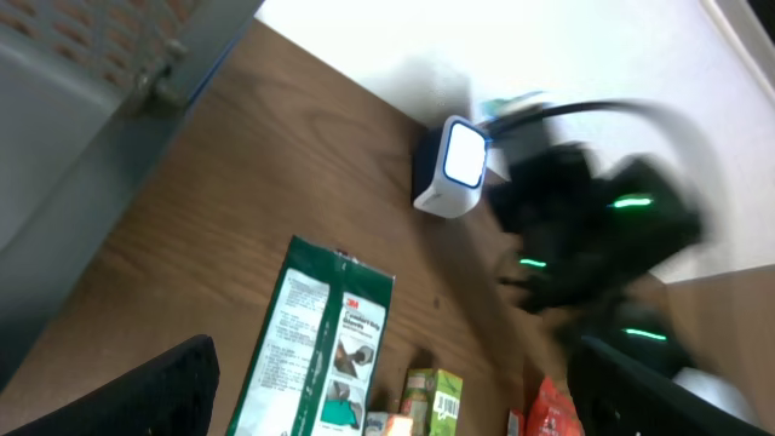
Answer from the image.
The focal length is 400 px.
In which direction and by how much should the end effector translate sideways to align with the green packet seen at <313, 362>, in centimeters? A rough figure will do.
8 centimeters to the left
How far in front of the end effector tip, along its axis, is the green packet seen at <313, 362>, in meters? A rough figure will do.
0.22 meters
